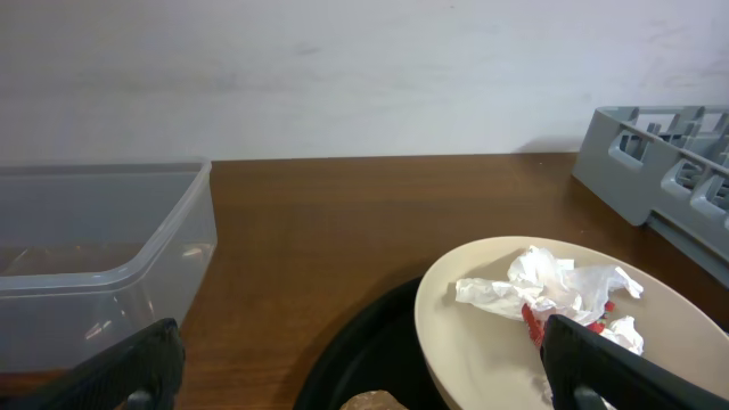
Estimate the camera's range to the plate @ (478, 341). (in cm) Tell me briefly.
29 centimeters, roughly.
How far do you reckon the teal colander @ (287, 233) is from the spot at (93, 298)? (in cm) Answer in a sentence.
This image doesn't seem to have a teal colander in it.
